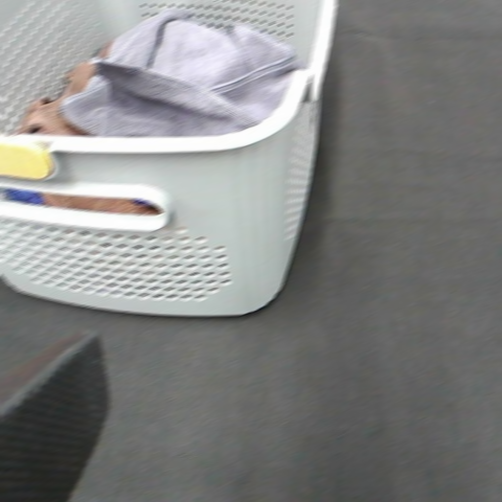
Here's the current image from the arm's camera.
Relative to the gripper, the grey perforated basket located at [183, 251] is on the left.
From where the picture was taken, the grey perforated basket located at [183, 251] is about 13 inches away.
